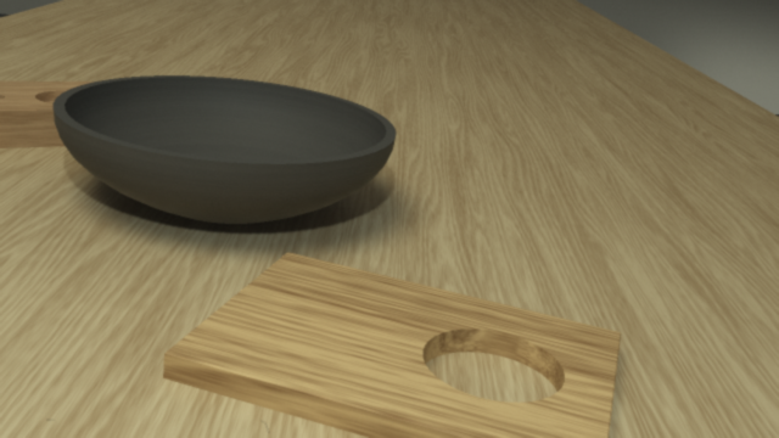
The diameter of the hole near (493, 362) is 47 mm.
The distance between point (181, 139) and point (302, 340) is 215 mm.
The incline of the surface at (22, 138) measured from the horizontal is 90 deg.
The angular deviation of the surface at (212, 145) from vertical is 58 deg.
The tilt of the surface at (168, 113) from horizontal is 52 deg.
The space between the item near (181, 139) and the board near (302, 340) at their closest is 22 mm.
